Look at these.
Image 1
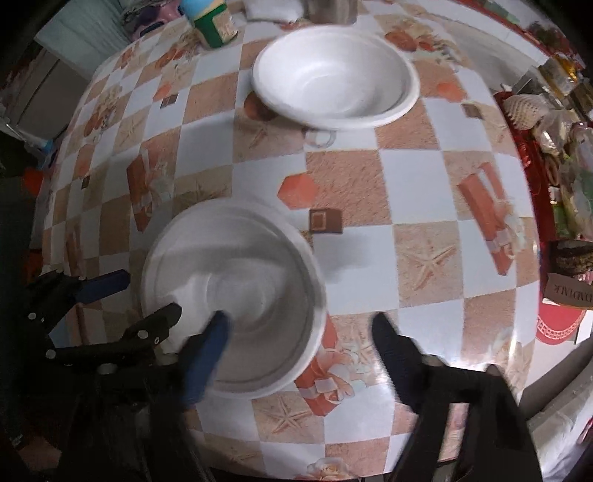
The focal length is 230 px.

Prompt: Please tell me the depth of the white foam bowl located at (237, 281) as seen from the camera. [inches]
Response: It's roughly 7.0 inches from the lens.

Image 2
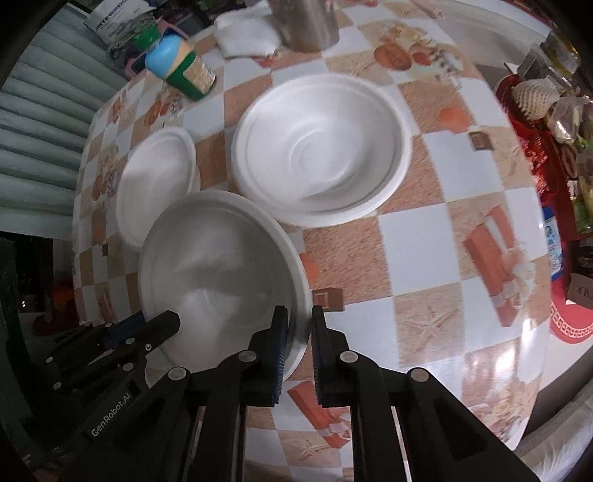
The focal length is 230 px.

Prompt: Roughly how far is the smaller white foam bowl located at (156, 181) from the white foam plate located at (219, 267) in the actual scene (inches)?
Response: About 6.6 inches, straight-line.

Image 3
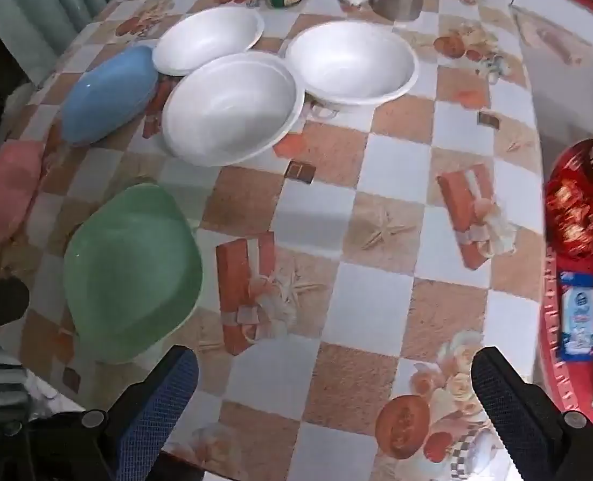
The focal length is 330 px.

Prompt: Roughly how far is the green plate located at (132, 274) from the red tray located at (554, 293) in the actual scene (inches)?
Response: That's roughly 22.8 inches.

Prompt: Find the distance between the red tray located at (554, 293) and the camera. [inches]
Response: I'd say 16.1 inches.

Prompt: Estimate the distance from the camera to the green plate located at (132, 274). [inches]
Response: I'd estimate 10.9 inches.

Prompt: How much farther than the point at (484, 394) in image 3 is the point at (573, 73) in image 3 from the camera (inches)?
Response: Roughly 36.5 inches farther from the camera.

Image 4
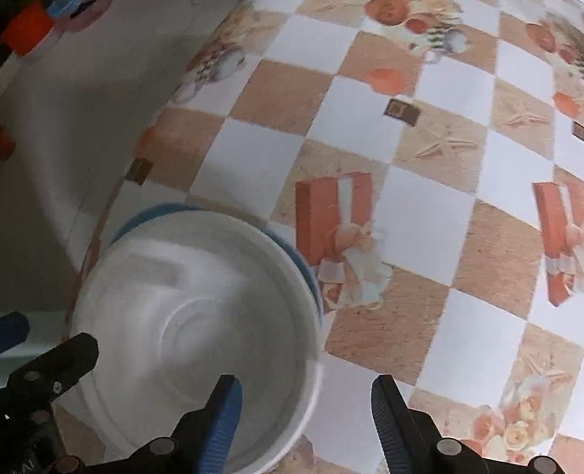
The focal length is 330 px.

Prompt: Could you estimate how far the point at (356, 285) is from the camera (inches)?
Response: I'd say 7.9 inches.

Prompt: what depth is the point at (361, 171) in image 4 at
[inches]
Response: Roughly 8.6 inches from the viewpoint.

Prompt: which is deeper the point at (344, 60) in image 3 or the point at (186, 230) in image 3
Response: the point at (344, 60) in image 3

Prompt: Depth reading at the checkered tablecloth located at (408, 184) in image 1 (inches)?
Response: 6.5 inches from the camera.

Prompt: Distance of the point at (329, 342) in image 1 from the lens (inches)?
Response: Maybe 6.5 inches.

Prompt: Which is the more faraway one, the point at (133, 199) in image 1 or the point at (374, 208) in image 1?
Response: The point at (133, 199) in image 1, I'd say.

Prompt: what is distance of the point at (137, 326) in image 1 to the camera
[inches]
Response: I'd say 4.2 inches.

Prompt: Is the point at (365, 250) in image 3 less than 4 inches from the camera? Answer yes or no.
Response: no

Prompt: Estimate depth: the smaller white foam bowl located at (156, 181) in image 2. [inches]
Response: Roughly 9.1 inches from the viewpoint.

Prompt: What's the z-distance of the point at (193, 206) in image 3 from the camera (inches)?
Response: Somewhere near 11.5 inches.

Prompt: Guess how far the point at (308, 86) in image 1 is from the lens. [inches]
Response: It's roughly 6.9 inches from the lens.

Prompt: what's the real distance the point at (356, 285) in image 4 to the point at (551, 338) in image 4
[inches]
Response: Roughly 5.7 inches.

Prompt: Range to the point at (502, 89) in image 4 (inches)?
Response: Its depth is about 8.8 inches.

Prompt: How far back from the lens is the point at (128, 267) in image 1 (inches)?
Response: The depth is 7.5 inches.

